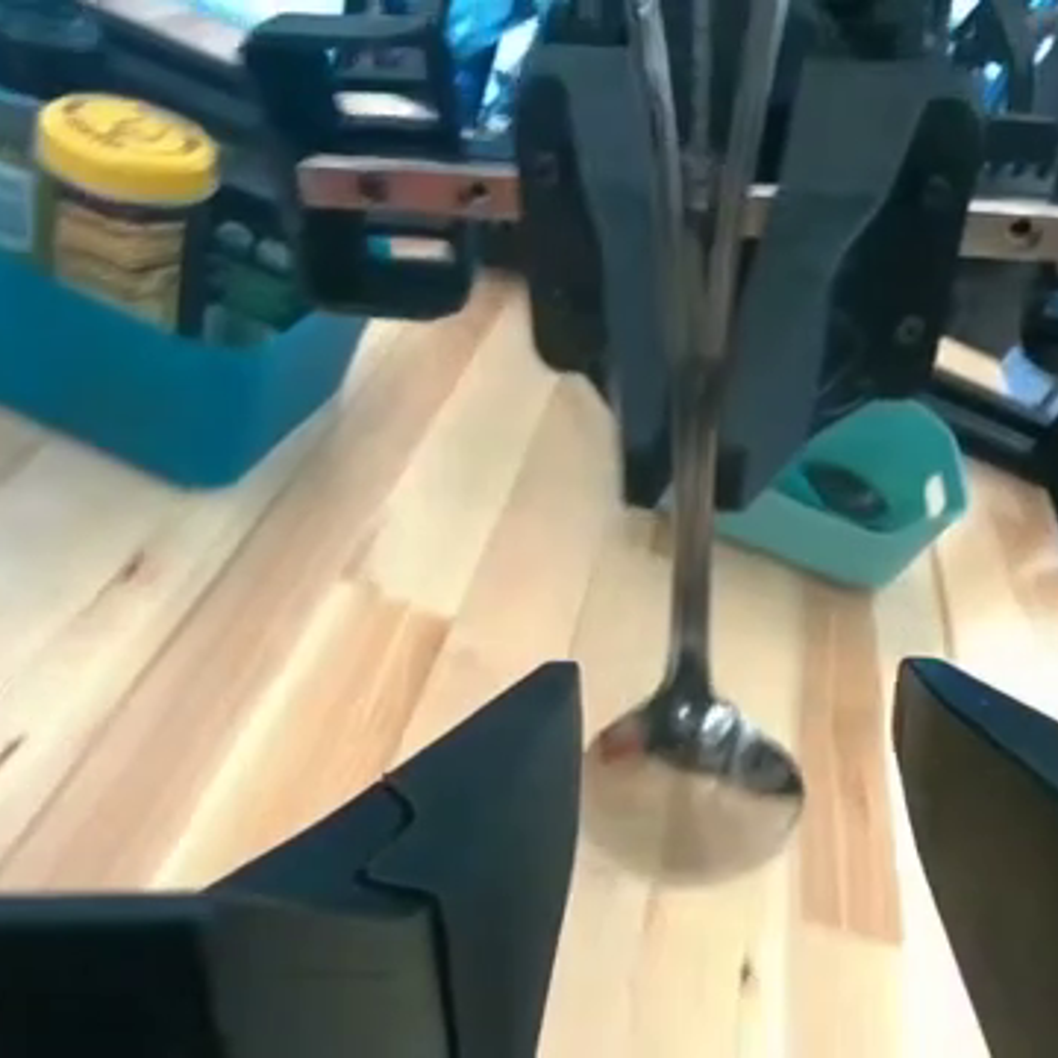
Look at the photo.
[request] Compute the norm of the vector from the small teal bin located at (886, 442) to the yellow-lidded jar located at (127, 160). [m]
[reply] 0.358 m.
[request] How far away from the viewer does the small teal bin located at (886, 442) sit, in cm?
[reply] 50.1 cm.
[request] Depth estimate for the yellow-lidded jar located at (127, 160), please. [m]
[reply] 0.284 m.
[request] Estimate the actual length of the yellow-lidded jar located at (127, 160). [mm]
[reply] 64 mm.
